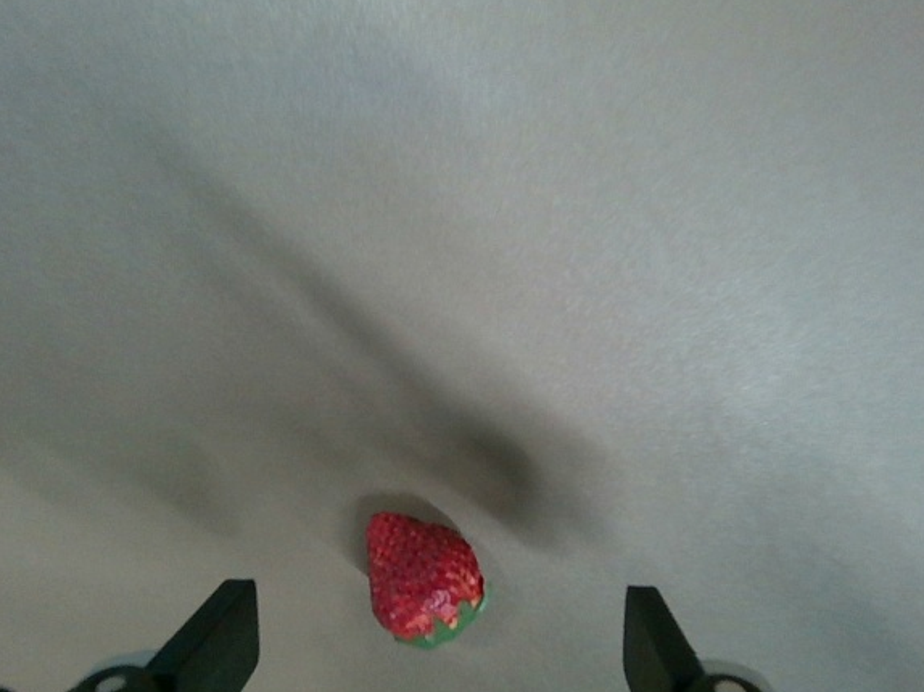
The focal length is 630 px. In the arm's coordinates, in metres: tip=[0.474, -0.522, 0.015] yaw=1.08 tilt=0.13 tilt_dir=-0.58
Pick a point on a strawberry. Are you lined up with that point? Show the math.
Strawberry: pixel (425, 576)
Spot straight below the gripper: (442, 617)
Gap right in the image ~ -0.004 m
Gap up in the image ~ 0.012 m
Image right, in the arm's axes = (cos(yaw), sin(yaw)) = (cos(1.08), sin(1.08)) = (0.471, 0.882)
Image up, in the arm's axes = (-sin(yaw), cos(yaw)) = (-0.882, 0.471)
Move = gap right * image right + gap up * image up = -0.004 * (0.471, 0.882) + 0.012 * (-0.882, 0.471) = (-0.012, 0.002) m
New position = tip + move = (0.474, -0.522) + (-0.012, 0.002) = (0.462, -0.520) m
Length of the move = sqrt((-0.012)**2 + 0.002**2) = 0.012 m
Lined up (within 0.02 m)? 0.012 < 0.02, so yes
